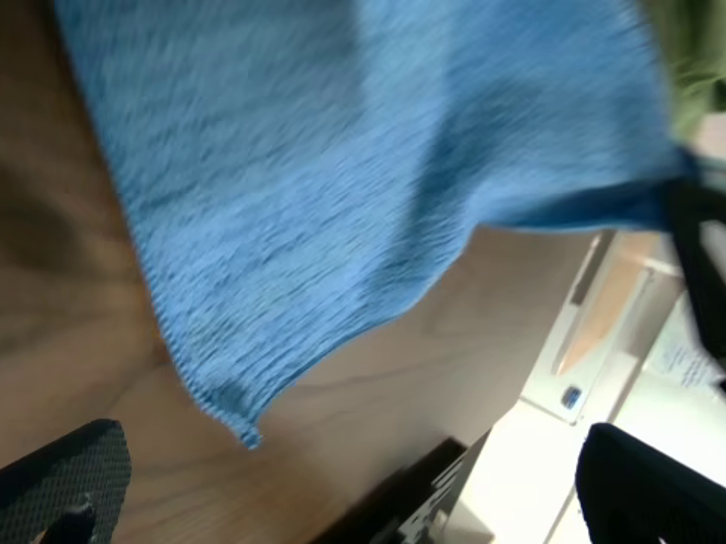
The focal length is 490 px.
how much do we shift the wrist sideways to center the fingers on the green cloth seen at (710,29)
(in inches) right: 10.0 inches
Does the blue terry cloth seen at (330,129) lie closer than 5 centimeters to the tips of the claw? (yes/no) no
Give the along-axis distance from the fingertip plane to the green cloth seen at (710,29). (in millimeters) 311 millimeters
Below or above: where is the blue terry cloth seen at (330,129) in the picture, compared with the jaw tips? above
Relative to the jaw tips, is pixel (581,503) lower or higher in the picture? lower
